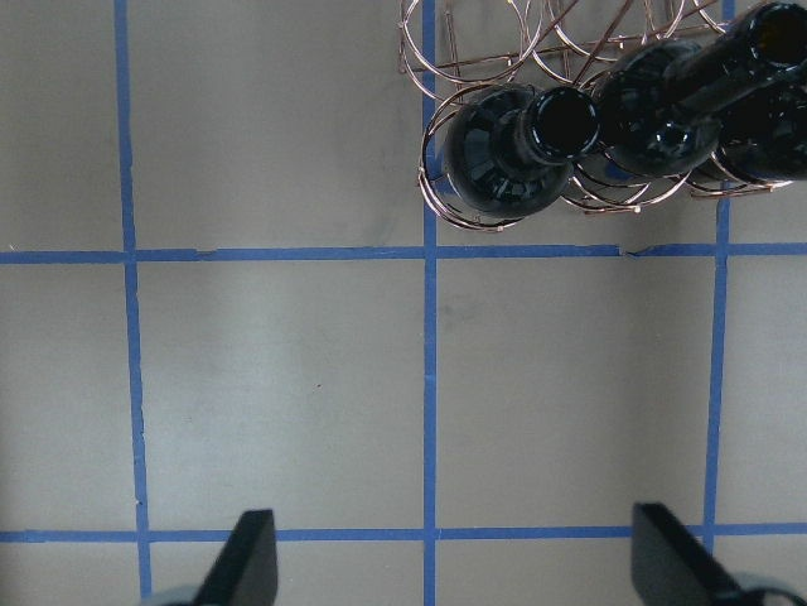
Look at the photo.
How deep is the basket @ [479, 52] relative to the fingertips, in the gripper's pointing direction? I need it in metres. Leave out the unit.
0.322
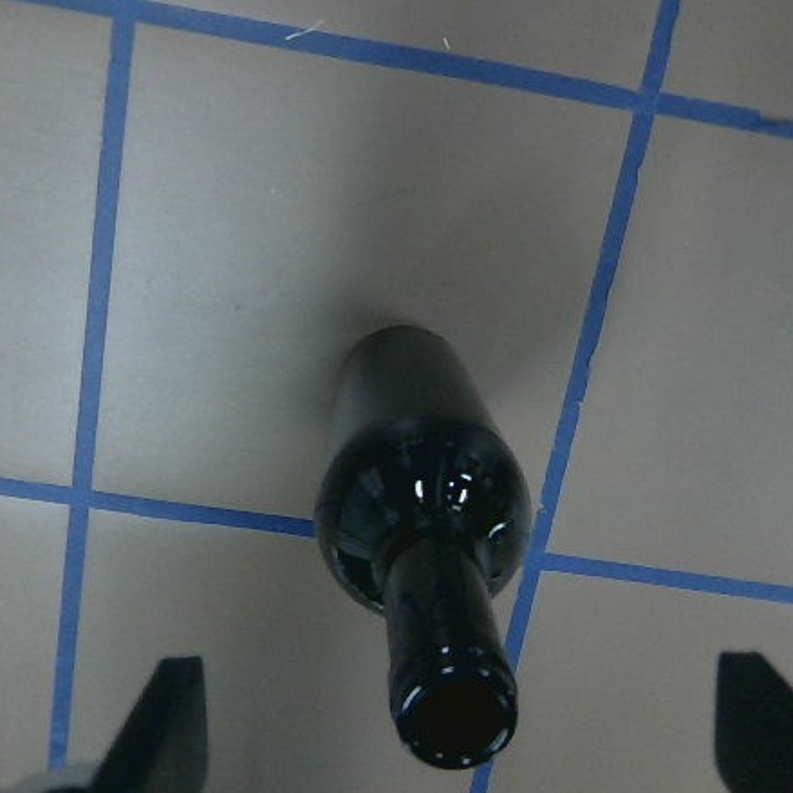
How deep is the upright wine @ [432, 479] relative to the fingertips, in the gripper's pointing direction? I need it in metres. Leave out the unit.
0.098
